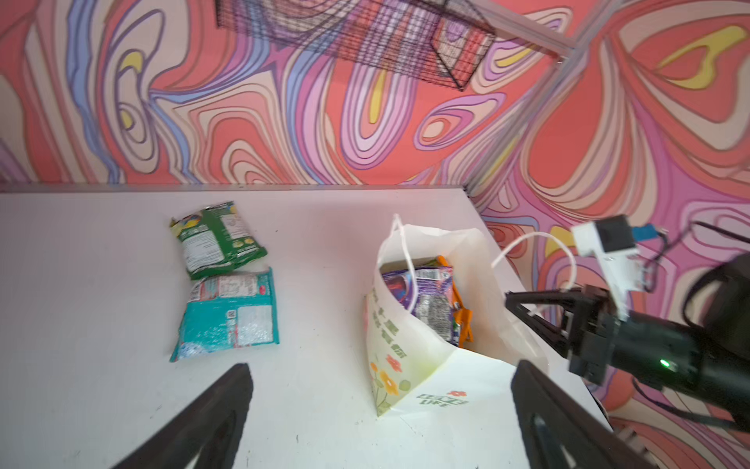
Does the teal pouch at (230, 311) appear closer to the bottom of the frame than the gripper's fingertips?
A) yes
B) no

B)

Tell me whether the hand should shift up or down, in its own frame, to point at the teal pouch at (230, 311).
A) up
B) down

B)

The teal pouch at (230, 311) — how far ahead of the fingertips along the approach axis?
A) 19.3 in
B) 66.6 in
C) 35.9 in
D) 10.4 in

D)

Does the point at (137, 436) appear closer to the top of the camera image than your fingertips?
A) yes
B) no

B)

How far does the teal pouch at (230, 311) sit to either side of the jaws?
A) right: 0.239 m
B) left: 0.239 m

B)

